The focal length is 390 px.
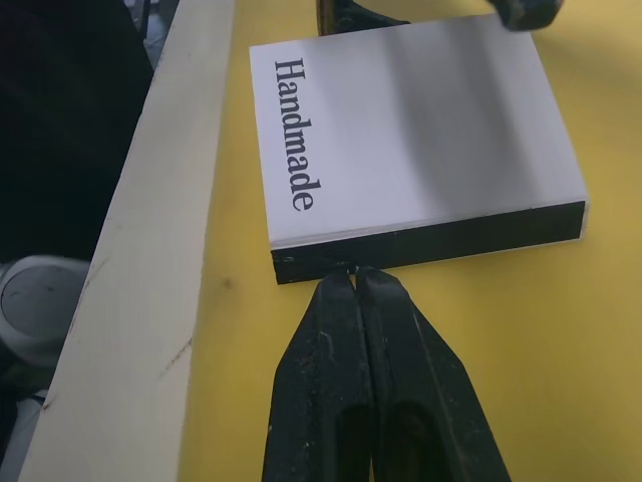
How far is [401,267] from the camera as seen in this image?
0.108 metres

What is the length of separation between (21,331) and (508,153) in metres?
0.311

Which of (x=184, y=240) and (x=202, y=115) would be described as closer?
(x=184, y=240)

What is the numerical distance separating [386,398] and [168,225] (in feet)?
0.373

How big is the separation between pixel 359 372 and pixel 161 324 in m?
0.082

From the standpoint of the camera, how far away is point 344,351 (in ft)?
0.208

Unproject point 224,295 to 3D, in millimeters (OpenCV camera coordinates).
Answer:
(-27, 17, 109)

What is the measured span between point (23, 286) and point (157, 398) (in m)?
0.238

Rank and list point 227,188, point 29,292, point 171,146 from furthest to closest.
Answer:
point 29,292 → point 171,146 → point 227,188

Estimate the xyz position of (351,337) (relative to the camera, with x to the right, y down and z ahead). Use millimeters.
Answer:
(5, 17, 66)

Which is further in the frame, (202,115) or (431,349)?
(202,115)

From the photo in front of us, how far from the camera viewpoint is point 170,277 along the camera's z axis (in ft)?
0.429

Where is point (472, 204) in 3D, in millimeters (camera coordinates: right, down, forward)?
(38, -8, 98)

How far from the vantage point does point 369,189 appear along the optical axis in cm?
10.2

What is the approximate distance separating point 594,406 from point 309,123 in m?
0.097

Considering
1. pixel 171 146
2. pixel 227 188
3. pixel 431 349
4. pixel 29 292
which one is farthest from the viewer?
pixel 29 292

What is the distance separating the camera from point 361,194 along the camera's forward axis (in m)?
0.101

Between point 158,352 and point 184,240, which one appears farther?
point 184,240

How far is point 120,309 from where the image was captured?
12.6cm

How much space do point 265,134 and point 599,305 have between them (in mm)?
97

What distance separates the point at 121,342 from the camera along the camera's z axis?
118 mm

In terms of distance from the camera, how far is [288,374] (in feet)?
0.211

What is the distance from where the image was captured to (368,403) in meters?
0.057
